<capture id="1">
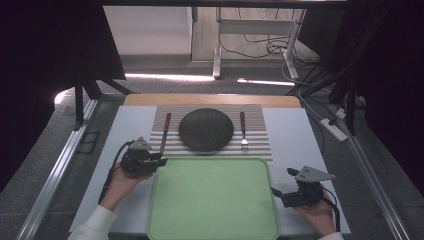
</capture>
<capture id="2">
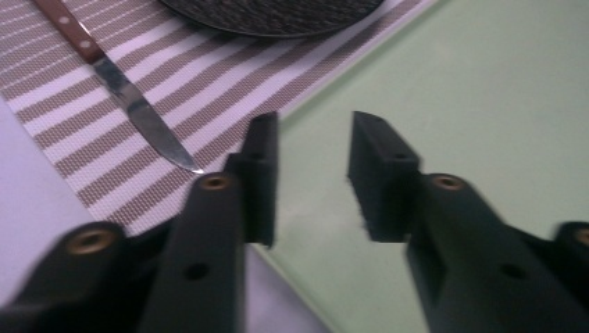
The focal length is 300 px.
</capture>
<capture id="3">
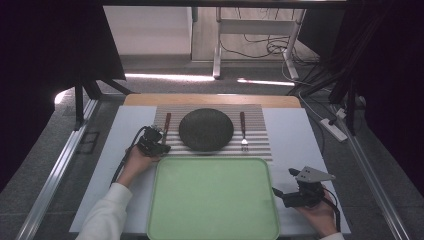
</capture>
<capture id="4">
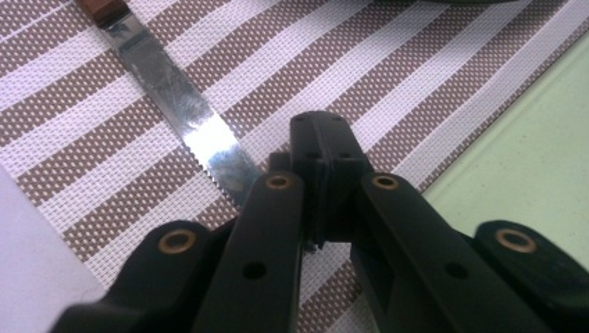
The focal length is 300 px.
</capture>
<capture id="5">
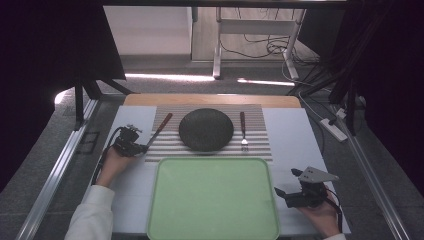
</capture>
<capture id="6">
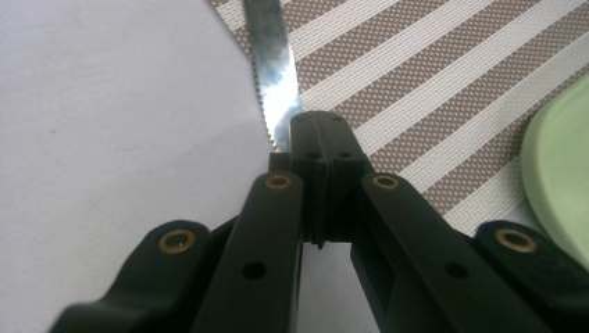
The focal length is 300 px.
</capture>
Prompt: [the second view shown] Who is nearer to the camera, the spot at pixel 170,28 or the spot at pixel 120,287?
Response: The spot at pixel 120,287.

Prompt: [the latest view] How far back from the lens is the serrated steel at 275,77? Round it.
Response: 11 cm.

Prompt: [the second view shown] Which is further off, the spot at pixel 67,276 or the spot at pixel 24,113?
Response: The spot at pixel 24,113.

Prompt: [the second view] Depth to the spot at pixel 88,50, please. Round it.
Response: 19 cm.

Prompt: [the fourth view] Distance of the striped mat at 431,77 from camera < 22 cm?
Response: Yep.

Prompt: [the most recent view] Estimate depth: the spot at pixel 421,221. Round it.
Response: 6 cm.

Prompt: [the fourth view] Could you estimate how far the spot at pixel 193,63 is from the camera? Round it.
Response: 11 cm.

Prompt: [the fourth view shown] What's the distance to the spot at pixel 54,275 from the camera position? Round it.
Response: 9 cm.

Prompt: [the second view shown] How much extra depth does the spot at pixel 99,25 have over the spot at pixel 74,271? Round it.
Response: 16 cm.

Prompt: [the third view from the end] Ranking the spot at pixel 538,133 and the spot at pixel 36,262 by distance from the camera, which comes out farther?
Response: The spot at pixel 538,133.

